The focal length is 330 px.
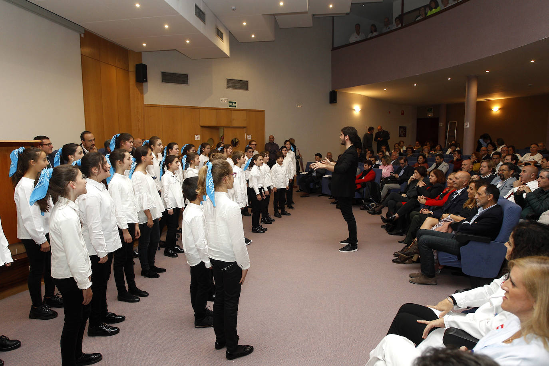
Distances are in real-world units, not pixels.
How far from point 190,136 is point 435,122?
12.8 m

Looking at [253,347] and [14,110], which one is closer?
[253,347]

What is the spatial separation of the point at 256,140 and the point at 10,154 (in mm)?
8692

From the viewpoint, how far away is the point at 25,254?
12.6ft

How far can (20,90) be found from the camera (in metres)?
5.61

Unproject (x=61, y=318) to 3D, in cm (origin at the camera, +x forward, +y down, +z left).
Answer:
(317, 129, 202)

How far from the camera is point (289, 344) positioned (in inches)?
108

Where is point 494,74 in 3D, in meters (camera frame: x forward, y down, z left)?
(9.28, -3.00, -6.11)

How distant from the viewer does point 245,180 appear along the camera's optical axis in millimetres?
6305

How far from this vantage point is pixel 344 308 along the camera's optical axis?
3318 millimetres

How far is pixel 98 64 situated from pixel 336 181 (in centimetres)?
630

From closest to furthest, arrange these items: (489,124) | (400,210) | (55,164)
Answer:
(55,164), (400,210), (489,124)

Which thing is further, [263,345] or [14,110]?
[14,110]

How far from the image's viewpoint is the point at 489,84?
10711 millimetres

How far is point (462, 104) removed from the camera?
16.0m

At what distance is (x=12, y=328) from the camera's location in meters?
3.00

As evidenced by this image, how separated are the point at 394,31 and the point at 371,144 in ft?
16.5

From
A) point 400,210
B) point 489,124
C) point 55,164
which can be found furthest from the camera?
point 489,124

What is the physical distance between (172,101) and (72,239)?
8.37 metres

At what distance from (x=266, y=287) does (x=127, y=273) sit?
1.50 meters

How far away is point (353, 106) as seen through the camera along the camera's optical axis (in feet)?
45.0

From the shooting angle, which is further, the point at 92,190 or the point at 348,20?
the point at 348,20

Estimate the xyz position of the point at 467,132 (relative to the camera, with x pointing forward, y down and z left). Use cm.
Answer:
(930, -141, -537)
